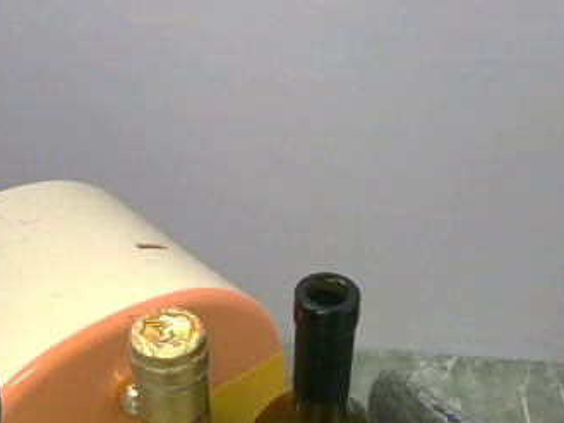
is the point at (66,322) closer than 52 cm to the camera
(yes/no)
Yes.

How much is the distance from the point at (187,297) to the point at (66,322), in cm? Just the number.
6.7

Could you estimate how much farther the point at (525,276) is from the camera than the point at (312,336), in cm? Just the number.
34.5

